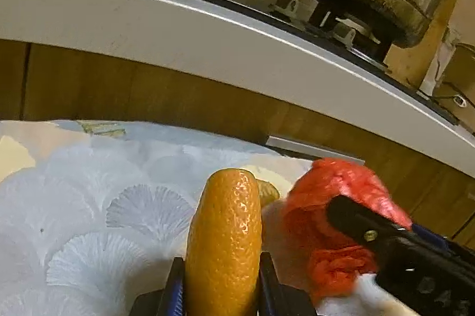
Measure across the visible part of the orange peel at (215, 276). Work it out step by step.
True size ≈ 2.5 cm
Edge pixels: (184, 271), (256, 284)
Size in pixels = √((256 − 184)² + (284 − 271)²) = 73 px
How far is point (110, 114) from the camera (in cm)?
25.9
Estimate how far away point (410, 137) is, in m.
0.359
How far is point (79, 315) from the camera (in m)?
0.126
